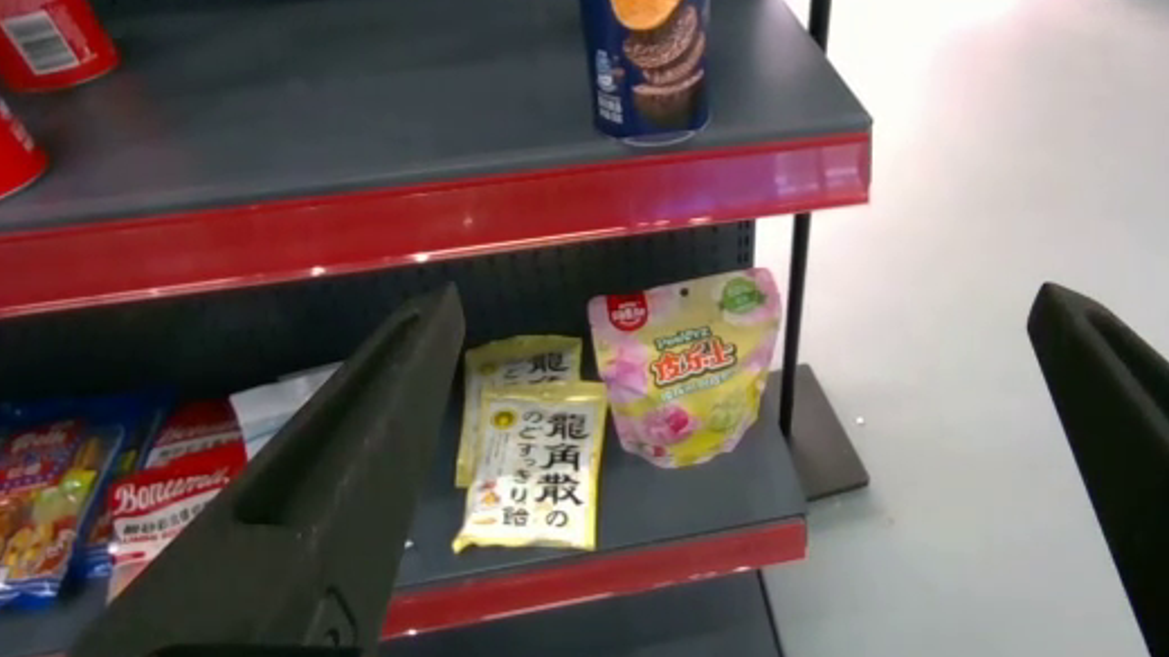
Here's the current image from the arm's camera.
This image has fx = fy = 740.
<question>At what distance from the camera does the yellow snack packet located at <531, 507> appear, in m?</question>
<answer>0.704</answer>
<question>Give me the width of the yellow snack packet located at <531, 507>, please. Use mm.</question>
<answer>119</answer>
